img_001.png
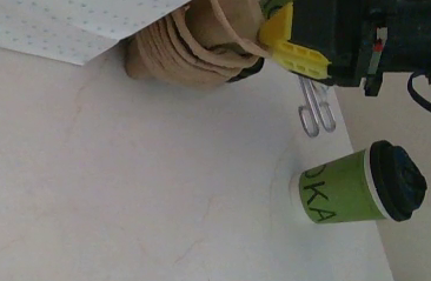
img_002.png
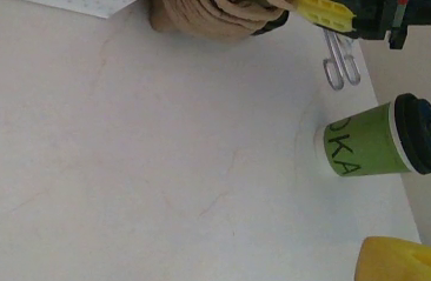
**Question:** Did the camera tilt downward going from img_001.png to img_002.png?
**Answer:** Yes.

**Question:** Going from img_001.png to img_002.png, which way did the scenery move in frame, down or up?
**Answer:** Up.

